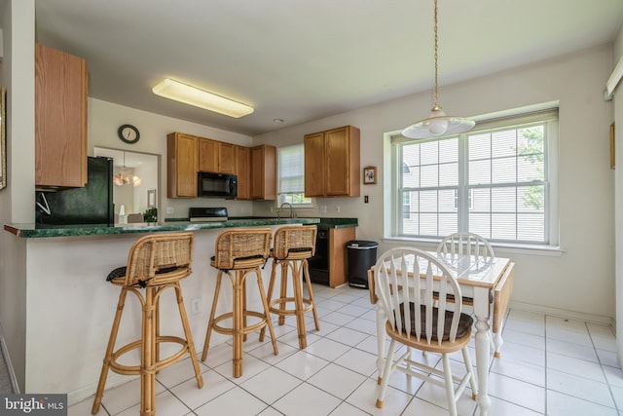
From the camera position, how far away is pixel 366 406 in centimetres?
160

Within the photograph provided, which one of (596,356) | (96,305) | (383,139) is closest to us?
(96,305)

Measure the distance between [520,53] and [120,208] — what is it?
539cm

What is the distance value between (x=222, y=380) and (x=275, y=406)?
1.51 feet

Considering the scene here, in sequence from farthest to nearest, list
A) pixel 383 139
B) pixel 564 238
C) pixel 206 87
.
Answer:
pixel 383 139
pixel 206 87
pixel 564 238

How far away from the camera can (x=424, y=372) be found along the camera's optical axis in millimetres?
1979

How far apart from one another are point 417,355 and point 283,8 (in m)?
2.88

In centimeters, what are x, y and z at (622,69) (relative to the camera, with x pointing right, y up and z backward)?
(197, 87, -179)

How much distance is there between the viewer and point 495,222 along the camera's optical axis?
135 inches

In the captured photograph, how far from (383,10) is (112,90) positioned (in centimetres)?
337

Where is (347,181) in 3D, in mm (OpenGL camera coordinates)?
(532, 394, -4230)

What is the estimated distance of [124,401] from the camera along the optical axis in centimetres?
167

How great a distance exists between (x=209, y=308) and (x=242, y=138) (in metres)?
4.20

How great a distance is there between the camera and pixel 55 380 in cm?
158

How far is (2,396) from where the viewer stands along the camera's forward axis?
4.78 feet

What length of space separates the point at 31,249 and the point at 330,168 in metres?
3.50

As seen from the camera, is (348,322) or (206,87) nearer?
(348,322)

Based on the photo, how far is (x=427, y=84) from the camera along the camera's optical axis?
11.4 feet

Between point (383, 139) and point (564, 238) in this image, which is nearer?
point (564, 238)

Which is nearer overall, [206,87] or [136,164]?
[206,87]

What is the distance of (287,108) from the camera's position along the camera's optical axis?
4324 mm

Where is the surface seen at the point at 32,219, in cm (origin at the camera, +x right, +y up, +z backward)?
(-192, -8, -194)

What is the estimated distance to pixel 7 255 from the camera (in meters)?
2.15
